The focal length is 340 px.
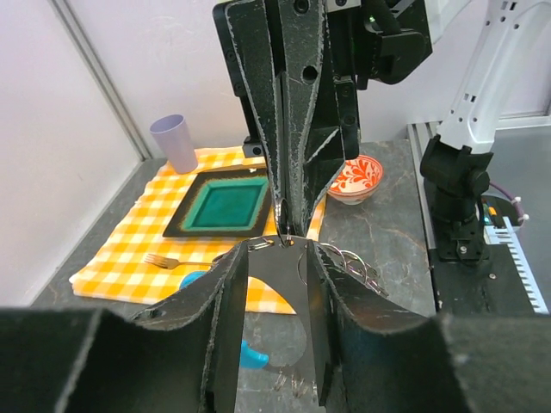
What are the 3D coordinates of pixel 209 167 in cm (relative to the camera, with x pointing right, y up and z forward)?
(-17.6, 10.0, 83.8)

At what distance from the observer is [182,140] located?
2.589 feet

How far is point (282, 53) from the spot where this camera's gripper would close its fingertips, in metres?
0.099

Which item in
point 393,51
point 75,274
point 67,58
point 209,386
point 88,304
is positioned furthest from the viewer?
point 67,58

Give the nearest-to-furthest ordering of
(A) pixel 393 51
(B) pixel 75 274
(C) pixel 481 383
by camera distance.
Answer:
(C) pixel 481 383 → (A) pixel 393 51 → (B) pixel 75 274

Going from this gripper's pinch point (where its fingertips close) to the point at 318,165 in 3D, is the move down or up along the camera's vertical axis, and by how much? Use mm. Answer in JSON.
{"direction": "up", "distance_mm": 44}

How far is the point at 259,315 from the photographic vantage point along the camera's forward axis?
0.509 m

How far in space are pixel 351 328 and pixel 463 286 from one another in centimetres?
48.4

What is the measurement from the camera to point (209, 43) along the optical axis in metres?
0.749

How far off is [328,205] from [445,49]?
0.398 m

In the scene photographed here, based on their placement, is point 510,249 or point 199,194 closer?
point 510,249

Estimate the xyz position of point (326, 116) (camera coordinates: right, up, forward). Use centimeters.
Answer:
(2.7, 5.4, 19.9)

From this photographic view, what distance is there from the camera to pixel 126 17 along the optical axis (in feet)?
2.431

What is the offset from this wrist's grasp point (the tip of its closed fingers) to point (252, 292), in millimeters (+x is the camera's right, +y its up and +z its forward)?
(-42, -115, 384)

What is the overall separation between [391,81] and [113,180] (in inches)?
31.17

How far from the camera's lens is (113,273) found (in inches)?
24.80

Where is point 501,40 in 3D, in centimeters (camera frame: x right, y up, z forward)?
(25.4, 19.3, 38.4)

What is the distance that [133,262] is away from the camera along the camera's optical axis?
0.644 metres

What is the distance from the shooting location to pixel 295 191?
15.9 cm

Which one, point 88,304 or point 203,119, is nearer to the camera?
point 88,304

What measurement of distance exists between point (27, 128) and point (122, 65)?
0.275 metres

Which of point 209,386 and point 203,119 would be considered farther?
point 203,119

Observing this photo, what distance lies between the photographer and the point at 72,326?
0.032m

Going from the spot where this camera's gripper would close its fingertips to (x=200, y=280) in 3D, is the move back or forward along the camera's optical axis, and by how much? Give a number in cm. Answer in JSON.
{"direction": "back", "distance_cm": 4.9}

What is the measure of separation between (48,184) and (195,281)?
0.762 m

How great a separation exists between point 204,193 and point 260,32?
0.599m

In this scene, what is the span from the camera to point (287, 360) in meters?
0.452
